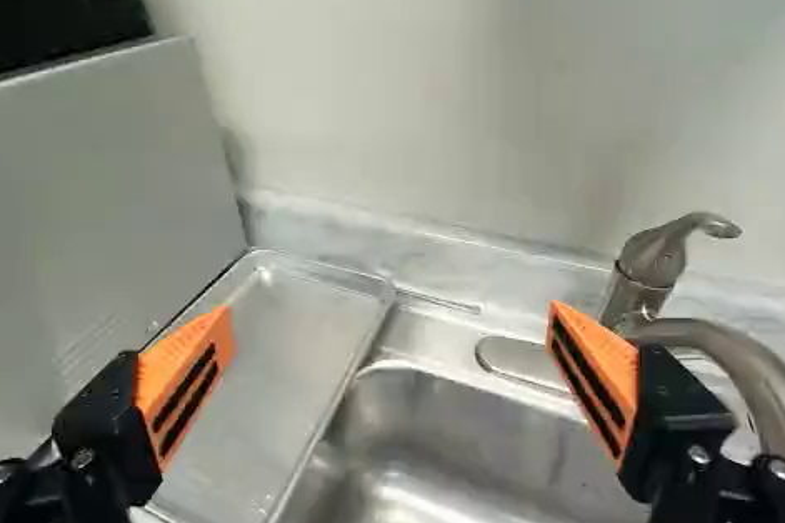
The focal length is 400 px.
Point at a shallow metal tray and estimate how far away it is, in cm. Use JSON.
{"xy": [307, 318], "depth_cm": 51.5}
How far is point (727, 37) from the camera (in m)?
0.328
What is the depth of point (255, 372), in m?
0.448
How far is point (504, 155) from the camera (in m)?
0.448
